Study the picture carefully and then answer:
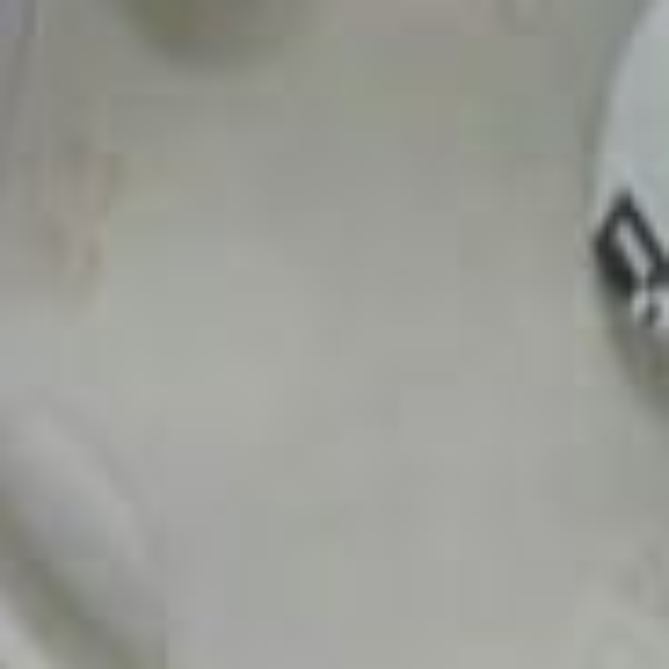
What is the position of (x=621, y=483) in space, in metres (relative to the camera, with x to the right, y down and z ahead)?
(0.024, 0.007, 0.099)

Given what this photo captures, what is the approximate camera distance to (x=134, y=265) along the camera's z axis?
96mm

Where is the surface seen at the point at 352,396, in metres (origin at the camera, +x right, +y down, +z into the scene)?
(0.002, 0.003, 0.098)

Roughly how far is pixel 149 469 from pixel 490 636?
3.1 cm

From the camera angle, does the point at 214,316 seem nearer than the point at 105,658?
Yes

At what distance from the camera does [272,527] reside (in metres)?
0.101

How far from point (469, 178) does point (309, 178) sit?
1.3 centimetres

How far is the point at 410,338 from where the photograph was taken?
96 mm

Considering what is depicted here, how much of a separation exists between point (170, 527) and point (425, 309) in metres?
0.025

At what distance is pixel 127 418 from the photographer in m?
0.099

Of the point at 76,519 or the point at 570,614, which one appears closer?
the point at 570,614

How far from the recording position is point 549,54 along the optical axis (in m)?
0.090

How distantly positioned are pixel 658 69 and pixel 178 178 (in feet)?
0.432

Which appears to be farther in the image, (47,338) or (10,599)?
(10,599)

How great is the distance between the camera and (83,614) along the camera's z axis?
0.227 meters

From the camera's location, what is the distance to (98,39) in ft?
0.300

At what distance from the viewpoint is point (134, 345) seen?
0.097 m

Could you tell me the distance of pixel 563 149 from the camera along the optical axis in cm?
9.2

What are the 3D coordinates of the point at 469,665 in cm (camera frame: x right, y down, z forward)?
(1.2, 1.6, 10.3)
